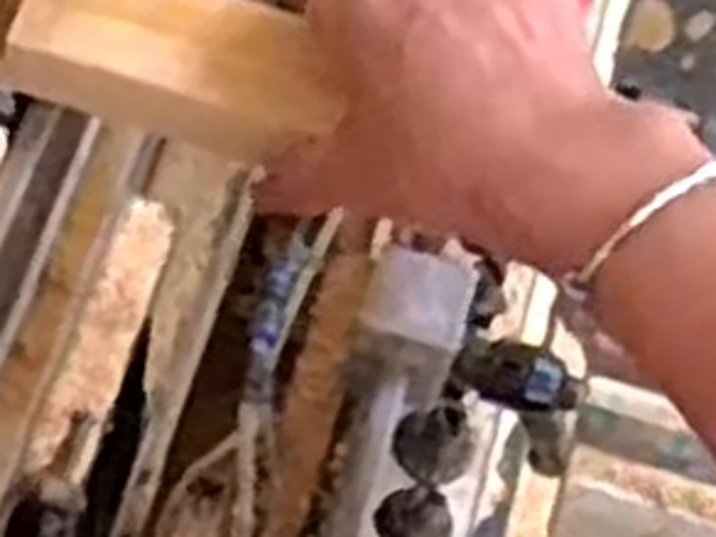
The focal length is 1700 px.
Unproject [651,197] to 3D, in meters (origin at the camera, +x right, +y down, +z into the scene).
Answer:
(0.071, -0.017, 0.428)

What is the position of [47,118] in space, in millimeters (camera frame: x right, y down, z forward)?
(-100, -49, 545)

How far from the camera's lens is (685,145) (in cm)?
43.9

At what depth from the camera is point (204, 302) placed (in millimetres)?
1018

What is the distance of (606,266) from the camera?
16.85 inches

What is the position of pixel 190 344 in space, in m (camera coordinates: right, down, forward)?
(-0.100, 0.046, 1.018)

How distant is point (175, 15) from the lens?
0.528m

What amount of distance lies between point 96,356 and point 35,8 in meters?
0.204

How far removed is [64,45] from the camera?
0.524 meters

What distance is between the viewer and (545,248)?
1.423ft

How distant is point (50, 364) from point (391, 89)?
0.826ft

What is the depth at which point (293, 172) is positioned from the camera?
52.2 centimetres

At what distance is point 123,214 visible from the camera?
0.722 metres

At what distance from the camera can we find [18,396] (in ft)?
2.122

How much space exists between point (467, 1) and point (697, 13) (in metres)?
1.268
